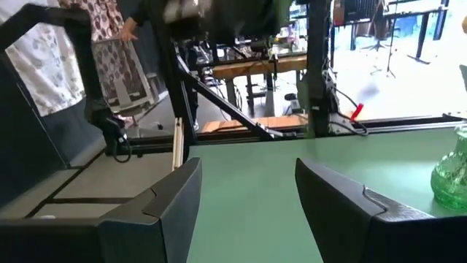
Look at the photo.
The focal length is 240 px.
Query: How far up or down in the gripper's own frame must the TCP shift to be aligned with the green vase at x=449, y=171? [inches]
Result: 5.3 in down
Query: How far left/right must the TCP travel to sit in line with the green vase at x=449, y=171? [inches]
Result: 12.8 in right
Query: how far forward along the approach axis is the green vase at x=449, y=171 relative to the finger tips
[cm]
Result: 22.3 cm
